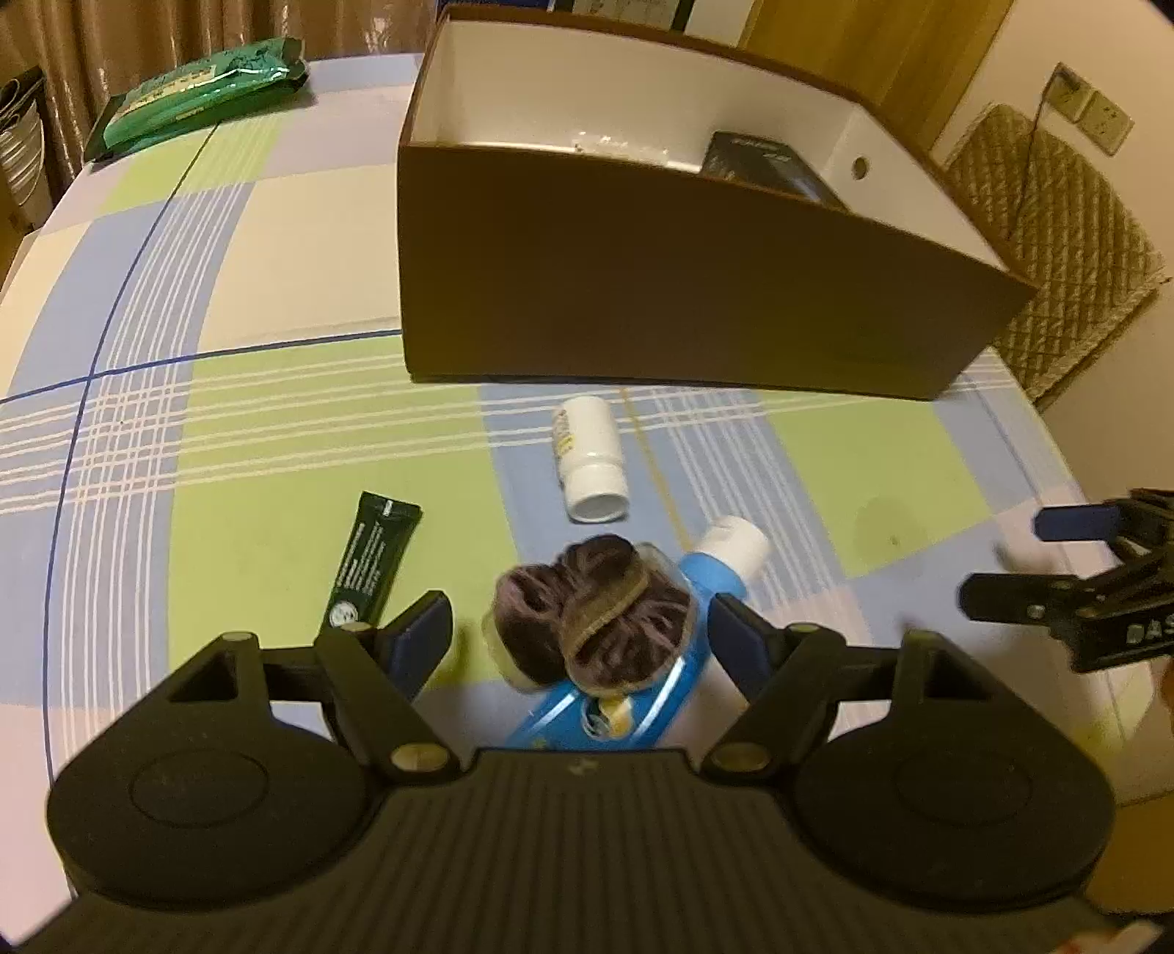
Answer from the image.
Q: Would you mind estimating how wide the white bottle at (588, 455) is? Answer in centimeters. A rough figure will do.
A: 3 centimeters
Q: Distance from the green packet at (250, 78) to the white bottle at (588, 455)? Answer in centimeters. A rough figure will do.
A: 46 centimeters
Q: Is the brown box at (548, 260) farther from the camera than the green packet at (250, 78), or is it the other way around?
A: the green packet
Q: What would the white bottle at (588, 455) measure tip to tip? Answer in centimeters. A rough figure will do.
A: 5 centimeters
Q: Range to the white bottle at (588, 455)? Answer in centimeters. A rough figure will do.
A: 22 centimeters
